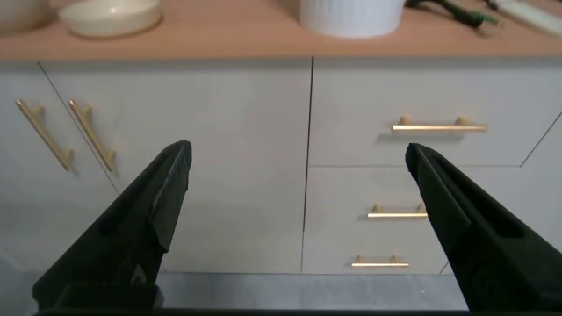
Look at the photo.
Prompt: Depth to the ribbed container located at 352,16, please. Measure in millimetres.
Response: The ribbed container located at 352,16 sits about 357 millimetres away.

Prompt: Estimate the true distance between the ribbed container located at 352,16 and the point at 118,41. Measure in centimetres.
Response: I get 30.7 centimetres.

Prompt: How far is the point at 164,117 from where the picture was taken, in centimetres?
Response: Maybe 46.4 centimetres.

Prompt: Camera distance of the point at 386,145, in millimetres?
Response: I'd say 505 millimetres.

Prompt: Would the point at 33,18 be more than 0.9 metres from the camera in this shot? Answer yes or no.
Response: no

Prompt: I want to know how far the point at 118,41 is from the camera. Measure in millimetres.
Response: About 378 millimetres.

